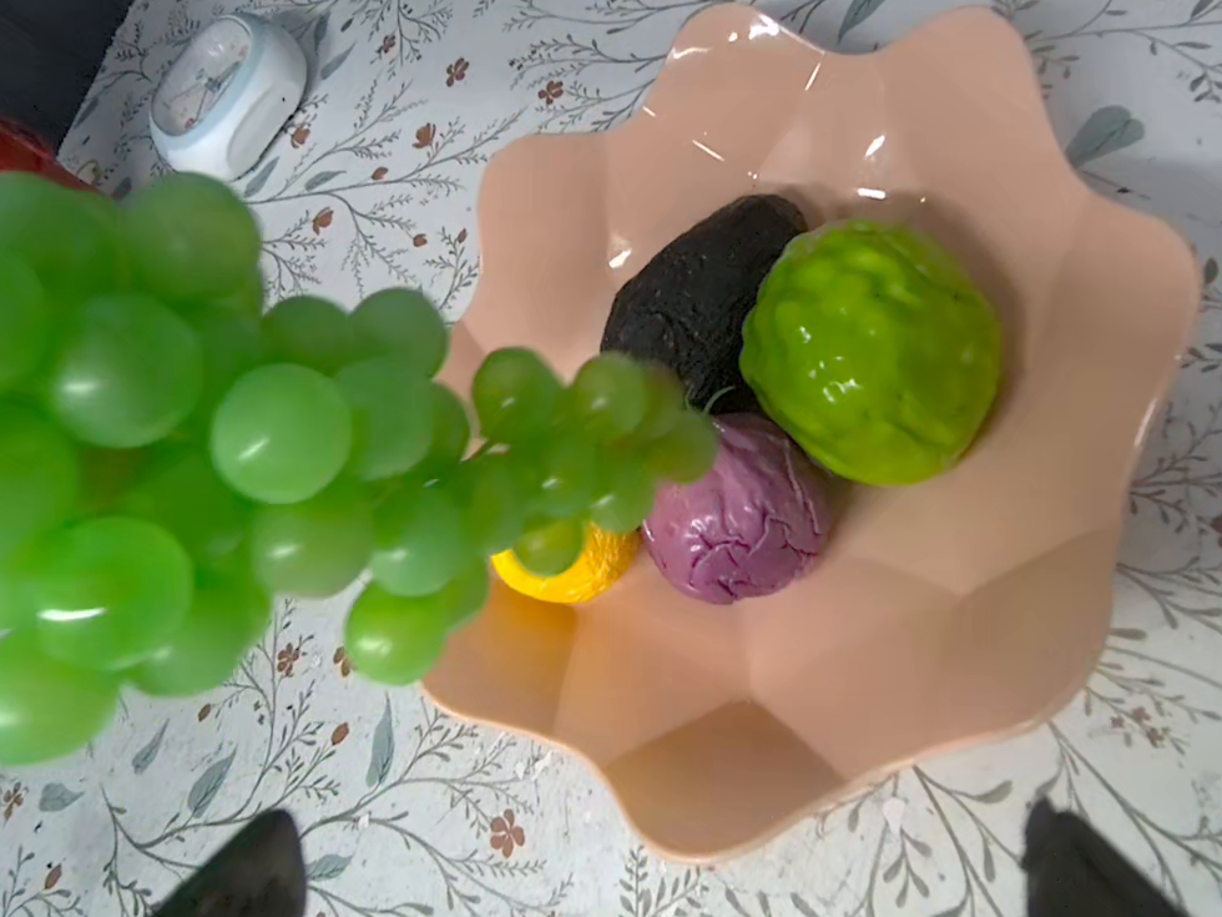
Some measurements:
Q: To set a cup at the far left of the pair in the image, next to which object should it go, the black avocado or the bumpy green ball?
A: the black avocado
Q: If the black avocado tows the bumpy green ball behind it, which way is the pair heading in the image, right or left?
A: left
